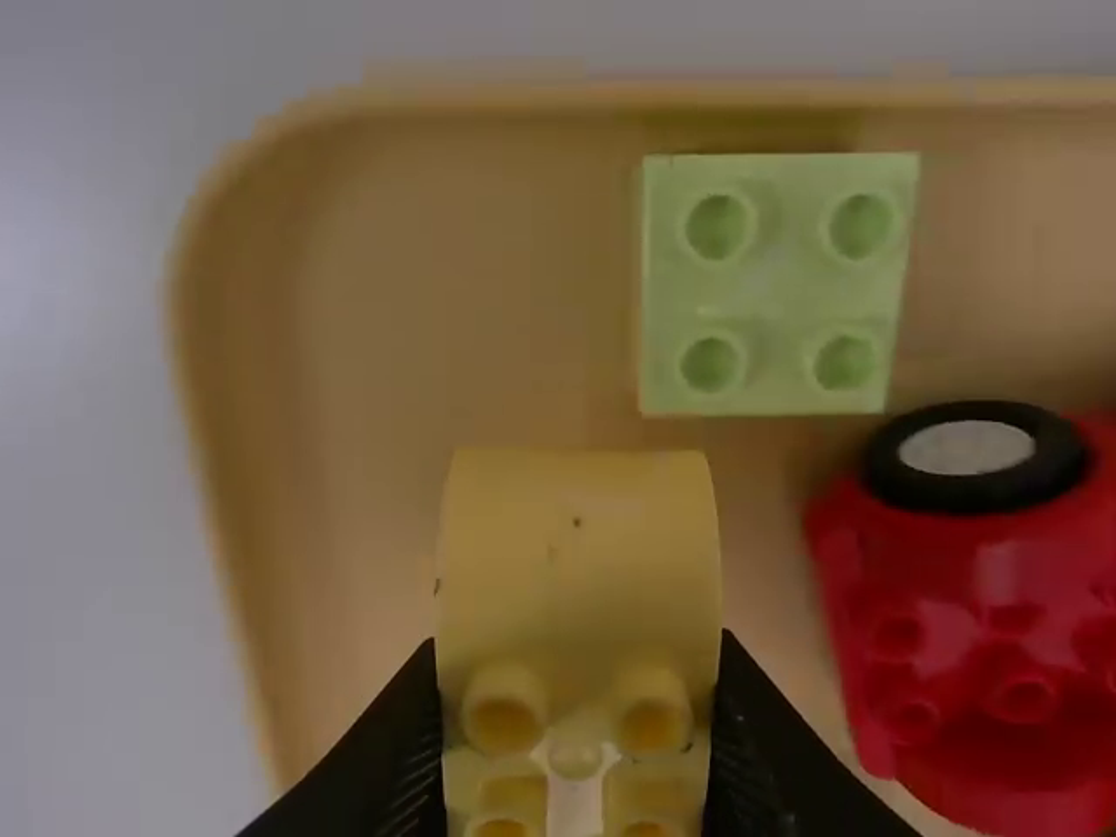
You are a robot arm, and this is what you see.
Do you know how wide the square pale green brick is, in cm?
3.2cm.

Quick one: depth of the tan tray, in cm?
10.3cm.

How far is the square pale green brick from me, looking through this camera, in cm?
8.2cm.

